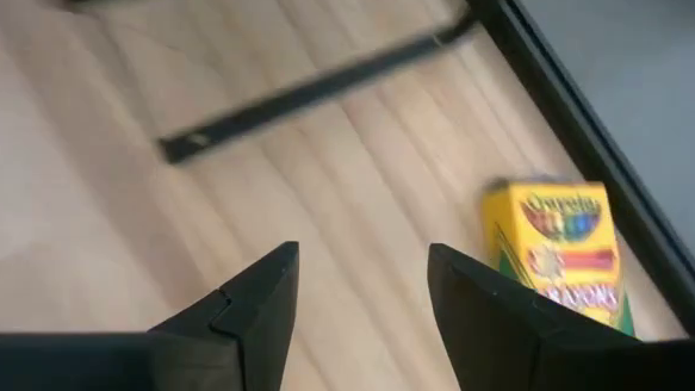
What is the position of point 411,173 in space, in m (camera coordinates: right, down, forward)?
(0.039, -0.014, 0.238)

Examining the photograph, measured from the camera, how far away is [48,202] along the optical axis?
0.583 feet

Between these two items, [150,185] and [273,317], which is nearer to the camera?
[273,317]

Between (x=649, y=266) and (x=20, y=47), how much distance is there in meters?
0.40

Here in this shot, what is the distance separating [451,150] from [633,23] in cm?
23.1

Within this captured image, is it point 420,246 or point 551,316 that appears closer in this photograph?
point 551,316

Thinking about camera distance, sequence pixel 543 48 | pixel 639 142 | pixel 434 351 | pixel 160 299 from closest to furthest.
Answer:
pixel 160 299
pixel 434 351
pixel 543 48
pixel 639 142

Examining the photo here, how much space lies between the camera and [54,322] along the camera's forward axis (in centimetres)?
16.8

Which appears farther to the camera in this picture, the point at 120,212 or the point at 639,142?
the point at 639,142

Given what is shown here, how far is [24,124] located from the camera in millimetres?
182

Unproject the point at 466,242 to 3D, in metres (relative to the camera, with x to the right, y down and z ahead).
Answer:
(0.073, 0.029, 0.239)

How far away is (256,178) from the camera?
0.687 feet

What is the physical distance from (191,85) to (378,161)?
0.378ft

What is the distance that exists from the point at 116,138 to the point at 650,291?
0.35 m

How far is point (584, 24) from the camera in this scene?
0.31 m

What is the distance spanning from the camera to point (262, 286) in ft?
0.25

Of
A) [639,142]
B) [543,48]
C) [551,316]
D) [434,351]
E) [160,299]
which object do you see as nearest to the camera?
[551,316]

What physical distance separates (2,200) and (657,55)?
0.47 m

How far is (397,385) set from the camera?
8.16 inches

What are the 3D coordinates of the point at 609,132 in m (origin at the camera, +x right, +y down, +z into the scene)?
(0.194, -0.046, 0.290)

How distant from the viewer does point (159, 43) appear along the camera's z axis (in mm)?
210

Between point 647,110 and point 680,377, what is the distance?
1.167 feet

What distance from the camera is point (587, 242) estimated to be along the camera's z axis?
231 mm
